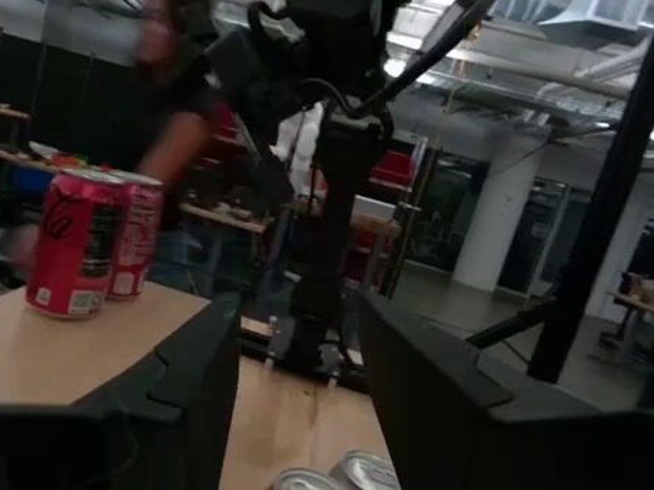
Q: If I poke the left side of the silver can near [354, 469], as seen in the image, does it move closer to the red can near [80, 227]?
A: no
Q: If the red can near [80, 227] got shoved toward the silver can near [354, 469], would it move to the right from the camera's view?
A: yes
